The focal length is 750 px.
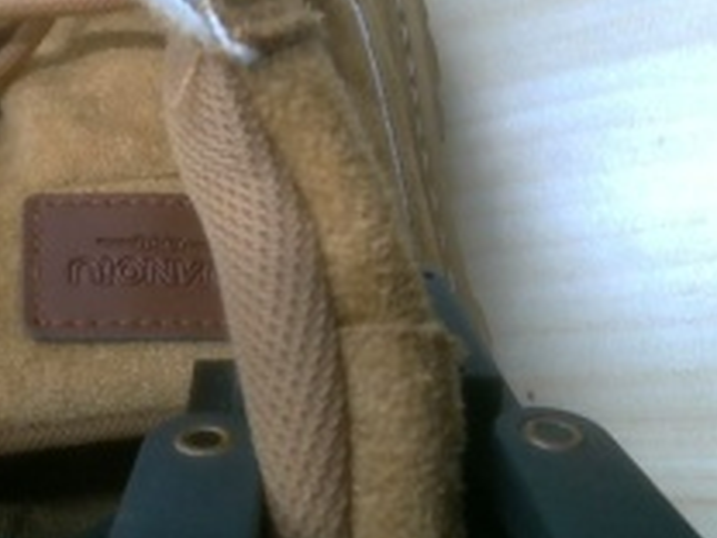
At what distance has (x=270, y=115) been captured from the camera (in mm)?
77

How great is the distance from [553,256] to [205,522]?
17.3 cm

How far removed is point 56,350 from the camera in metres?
0.102

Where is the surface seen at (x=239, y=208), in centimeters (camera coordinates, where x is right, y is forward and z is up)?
(-1.2, 7.6, 0.6)

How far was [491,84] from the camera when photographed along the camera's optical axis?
0.230 meters

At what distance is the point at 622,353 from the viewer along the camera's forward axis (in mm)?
212

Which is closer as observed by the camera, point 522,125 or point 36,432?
point 36,432

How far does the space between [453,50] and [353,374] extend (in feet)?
0.597

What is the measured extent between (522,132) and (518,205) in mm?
21

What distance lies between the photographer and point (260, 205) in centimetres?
7.6

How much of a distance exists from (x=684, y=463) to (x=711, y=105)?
9.4cm

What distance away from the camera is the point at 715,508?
0.202 metres

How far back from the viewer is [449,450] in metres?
0.074

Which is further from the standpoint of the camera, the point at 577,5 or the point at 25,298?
the point at 577,5

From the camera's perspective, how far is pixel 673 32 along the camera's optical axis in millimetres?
213

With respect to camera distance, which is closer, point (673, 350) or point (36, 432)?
point (36, 432)

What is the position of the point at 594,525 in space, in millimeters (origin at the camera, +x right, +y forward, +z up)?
(19, 64, -21)

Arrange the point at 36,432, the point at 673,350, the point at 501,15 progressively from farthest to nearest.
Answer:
the point at 501,15 → the point at 673,350 → the point at 36,432

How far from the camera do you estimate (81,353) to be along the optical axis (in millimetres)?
102

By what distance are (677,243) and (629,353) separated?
0.104 feet

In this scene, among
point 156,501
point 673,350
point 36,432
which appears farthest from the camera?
point 673,350

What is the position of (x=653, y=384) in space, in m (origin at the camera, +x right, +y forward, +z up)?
(0.077, 0.208, -0.030)
